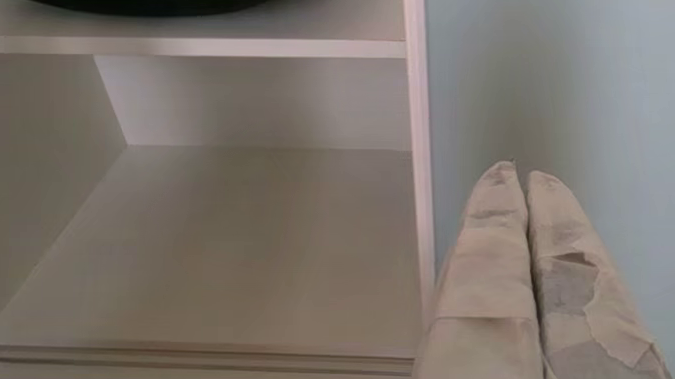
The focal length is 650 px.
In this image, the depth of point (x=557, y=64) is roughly 478 mm.
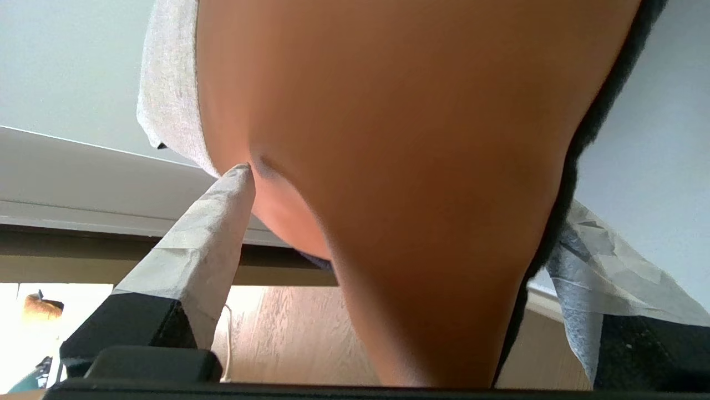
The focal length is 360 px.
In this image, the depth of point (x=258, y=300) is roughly 1504 mm.
